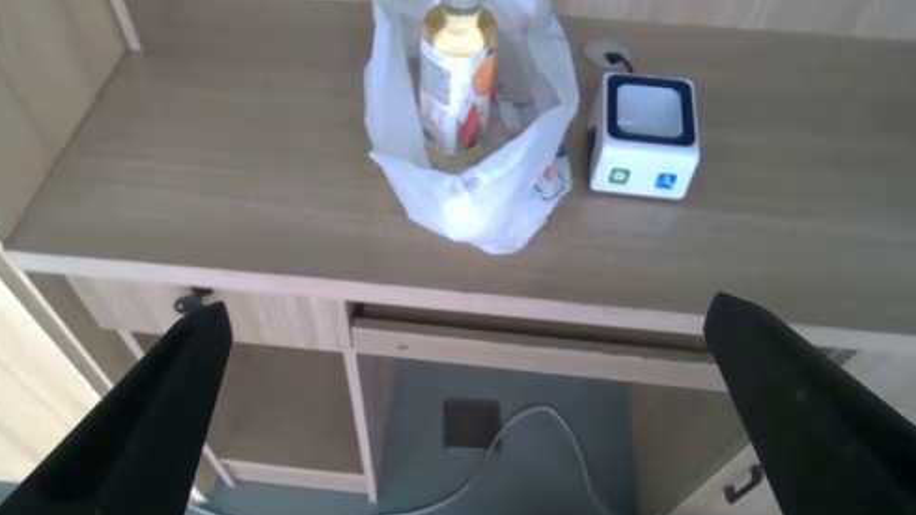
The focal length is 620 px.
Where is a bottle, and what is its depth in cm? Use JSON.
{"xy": [459, 34], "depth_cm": 51.3}
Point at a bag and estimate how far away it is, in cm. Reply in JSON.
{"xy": [485, 206], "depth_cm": 46.2}
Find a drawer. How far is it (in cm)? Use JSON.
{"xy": [282, 321], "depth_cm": 62.1}
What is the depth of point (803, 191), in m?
0.598
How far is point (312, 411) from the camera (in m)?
1.097
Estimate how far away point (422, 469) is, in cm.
115.2
